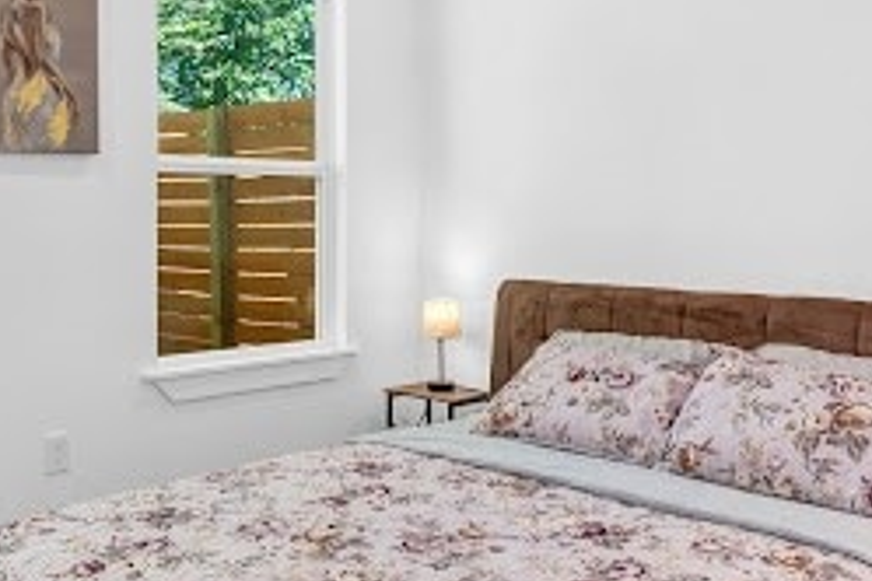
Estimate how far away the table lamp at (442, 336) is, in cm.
429.7
